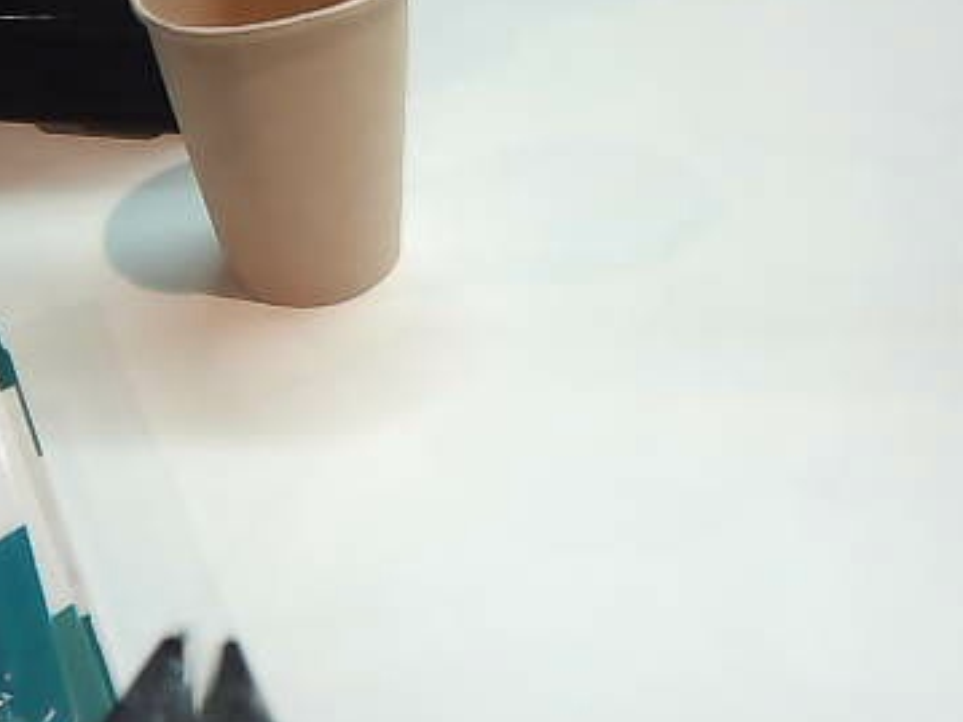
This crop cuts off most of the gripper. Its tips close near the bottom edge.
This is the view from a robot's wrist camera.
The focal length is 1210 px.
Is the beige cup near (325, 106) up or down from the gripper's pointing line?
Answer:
down
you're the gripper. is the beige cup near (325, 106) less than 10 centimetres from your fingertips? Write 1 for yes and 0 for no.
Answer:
0
